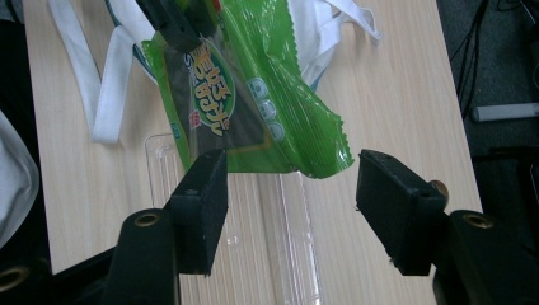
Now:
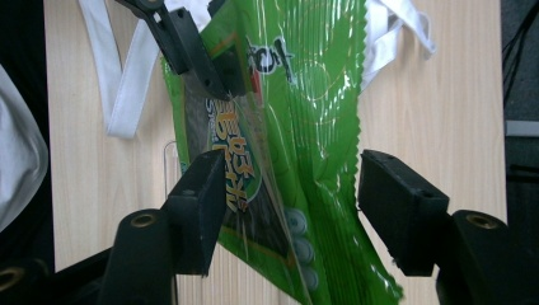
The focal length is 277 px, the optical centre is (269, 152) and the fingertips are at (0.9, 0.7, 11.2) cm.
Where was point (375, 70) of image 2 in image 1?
[323, 53]
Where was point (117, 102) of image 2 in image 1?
[99, 108]
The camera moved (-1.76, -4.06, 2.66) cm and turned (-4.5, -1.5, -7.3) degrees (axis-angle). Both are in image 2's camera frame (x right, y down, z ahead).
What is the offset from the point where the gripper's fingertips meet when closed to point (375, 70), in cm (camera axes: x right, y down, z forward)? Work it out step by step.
In image 1: (323, 53)
Lens distortion: small
Without the rotation = (323, 53) rotated by (4.5, 1.5, 7.3) degrees = (346, 36)
Parallax in y = 36 - 70 = -34 px
Pixels from centre = 36 - 152 = -116 px
Depth = (focal length × move down - pixels from centre × move ahead) / parallax = (277 × (-4.06) - (-116) × 2.66) / (-34) = (-1124.62 - (-308.56)) / (-34) = -816.06 / (-34) = 24.0 cm
Right of the camera = (x - centre x) × depth / focal length = (375 - 269) × 24.0 / 277 = 9.2 cm
Down from the camera = (y - centre y) × depth / focal length = (70 - 152) × 24.0 / 277 = -7.1 cm
From the fingertips = (right, down, depth) - fingertips = (9.2, -7.1, 24.0) - (0.9, 0.7, 11.2) = (8.3, -7.8, 12.8) cm
Between the fingers? no
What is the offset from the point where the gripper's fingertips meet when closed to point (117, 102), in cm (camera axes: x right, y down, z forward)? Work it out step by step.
In image 1: (99, 108)
Lens distortion: small
Without the rotation = (99, 108) rotated by (4.5, 1.5, 7.3) degrees = (114, 65)
Parallax in y = 65 - 102 = -37 px
Pixels from centre = 65 - 152 = -87 px
Depth = (focal length × move down - pixels from centre × move ahead) / parallax = (277 × (-4.06) - (-87) × 2.66) / (-37) = (-1124.62 - (-231.42)) / (-37) = -893.2 / (-37) = 24.1 cm
Right of the camera = (x - centre x) × depth / focal length = (117 - 269) × 24.1 / 277 = -13.2 cm
Down from the camera = (y - centre y) × depth / focal length = (102 - 152) × 24.1 / 277 = -4.4 cm
From the fingertips = (right, down, depth) - fingertips = (-13.2, -4.4, 24.1) - (0.9, 0.7, 11.2) = (-14.1, -5.1, 12.9) cm
Between the fingers? no
